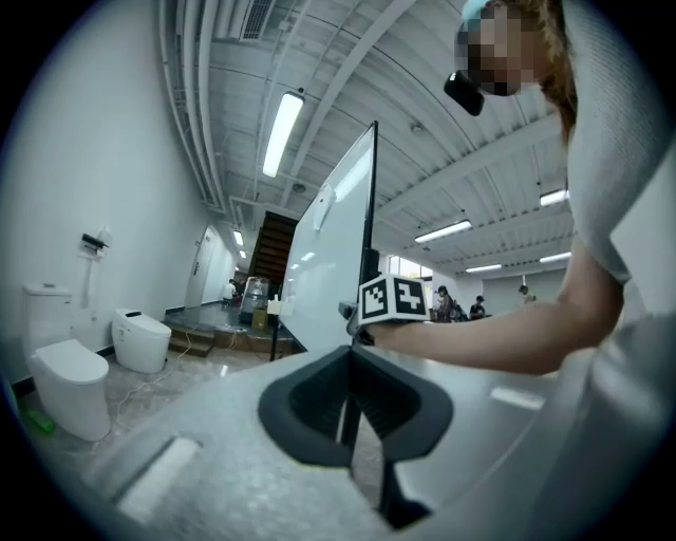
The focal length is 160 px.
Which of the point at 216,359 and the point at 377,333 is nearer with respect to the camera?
the point at 377,333

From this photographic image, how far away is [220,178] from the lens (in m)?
2.041

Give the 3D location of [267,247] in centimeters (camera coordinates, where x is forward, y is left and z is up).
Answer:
(369.3, 186.2, 51.0)

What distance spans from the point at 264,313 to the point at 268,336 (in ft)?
2.003

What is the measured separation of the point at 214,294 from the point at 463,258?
24.027ft

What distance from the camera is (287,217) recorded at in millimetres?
3251

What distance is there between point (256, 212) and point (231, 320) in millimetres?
2313

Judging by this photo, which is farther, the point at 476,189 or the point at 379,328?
the point at 476,189

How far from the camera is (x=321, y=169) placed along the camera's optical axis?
2.040 meters

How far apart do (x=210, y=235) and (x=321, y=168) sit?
10.048 feet

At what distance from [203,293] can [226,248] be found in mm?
1393

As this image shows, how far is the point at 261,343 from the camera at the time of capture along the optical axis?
227.9 cm

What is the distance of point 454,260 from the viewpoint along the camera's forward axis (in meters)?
4.291

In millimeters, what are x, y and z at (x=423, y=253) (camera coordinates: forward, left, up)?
(3980, -2116, 410)

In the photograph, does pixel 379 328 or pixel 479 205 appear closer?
pixel 379 328

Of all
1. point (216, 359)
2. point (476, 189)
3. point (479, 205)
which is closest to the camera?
point (216, 359)

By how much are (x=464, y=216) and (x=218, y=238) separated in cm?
555.2

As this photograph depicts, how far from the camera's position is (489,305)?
3.947 meters

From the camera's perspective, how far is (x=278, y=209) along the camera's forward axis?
9.191ft

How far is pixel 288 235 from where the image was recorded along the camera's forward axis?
3.713 metres

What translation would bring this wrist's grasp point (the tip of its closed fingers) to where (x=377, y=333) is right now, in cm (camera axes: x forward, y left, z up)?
(10.9, -4.1, -4.1)

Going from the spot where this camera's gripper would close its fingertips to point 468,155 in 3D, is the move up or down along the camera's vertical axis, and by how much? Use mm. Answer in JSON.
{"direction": "up", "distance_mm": 1371}

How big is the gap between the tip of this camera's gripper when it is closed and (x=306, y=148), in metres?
2.112

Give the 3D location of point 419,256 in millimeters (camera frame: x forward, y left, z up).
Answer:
(4076, -2069, 331)

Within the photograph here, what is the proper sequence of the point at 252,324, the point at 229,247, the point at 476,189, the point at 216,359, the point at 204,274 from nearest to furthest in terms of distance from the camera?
the point at 216,359, the point at 476,189, the point at 252,324, the point at 204,274, the point at 229,247

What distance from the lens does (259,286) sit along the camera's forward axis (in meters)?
3.317

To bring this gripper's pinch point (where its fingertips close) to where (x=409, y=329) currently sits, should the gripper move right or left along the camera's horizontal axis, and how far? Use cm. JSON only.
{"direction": "right", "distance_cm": 7.5}
